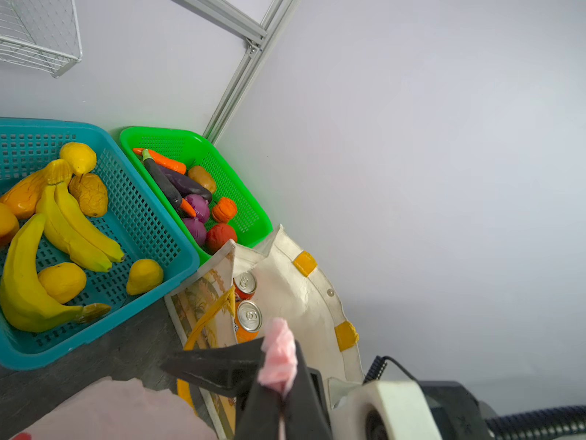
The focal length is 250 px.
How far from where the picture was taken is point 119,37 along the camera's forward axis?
1.343 ft

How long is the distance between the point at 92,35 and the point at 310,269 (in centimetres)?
52.7

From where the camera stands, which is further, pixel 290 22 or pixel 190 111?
pixel 190 111

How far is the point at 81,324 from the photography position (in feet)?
1.164

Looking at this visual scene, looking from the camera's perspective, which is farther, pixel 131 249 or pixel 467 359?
pixel 467 359

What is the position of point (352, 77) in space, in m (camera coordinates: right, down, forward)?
(0.134, -0.304, 0.572)

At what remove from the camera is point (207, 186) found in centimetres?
67.1

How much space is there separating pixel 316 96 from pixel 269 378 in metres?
0.638

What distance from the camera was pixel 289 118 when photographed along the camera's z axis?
2.142 feet

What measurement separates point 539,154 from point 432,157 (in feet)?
0.538

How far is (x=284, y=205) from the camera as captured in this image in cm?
71.1

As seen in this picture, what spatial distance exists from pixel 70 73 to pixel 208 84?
296 millimetres

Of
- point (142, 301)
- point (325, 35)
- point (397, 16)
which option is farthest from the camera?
point (325, 35)

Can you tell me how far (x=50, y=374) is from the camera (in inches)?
12.14

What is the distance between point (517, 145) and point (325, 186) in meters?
0.373

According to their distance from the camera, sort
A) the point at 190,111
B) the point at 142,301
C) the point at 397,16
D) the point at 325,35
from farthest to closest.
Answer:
1. the point at 190,111
2. the point at 325,35
3. the point at 397,16
4. the point at 142,301

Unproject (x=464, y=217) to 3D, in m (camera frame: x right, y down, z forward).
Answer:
(0.354, -0.006, 0.540)

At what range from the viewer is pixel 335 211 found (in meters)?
0.652

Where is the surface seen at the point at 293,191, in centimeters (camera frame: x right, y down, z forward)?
(-0.1, -7.5, 69.0)

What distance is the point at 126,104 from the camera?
1.663 ft

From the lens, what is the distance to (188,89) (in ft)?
1.939

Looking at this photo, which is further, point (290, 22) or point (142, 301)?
point (290, 22)

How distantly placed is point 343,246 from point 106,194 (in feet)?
1.809
